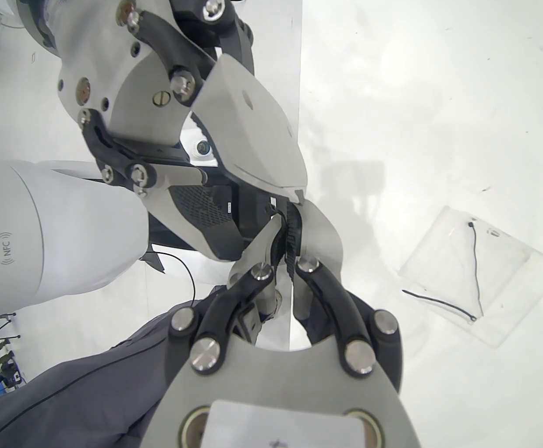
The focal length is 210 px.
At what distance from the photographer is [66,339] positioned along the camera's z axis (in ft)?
8.042

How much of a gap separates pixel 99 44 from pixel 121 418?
2.028 feet

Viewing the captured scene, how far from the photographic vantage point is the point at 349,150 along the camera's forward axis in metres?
0.230

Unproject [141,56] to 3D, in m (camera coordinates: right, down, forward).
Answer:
(-0.049, -0.063, 0.070)

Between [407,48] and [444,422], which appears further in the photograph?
[444,422]

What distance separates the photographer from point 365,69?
0.210 metres

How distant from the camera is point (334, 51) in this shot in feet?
0.718

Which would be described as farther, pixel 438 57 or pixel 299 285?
pixel 438 57

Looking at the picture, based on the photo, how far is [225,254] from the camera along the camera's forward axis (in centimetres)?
9.0

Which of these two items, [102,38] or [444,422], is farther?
[444,422]

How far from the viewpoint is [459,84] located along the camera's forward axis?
0.178 meters

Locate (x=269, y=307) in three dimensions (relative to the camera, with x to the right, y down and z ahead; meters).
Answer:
(0.000, 0.033, 0.086)

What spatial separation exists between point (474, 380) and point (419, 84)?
0.323 meters

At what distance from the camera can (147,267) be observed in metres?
1.661

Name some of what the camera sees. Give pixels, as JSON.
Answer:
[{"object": "zip tie", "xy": [271, 208]}]

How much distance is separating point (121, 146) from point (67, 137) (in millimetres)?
2818

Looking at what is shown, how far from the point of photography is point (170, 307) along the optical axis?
1.625 m

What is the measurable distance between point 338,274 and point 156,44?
10.6 cm
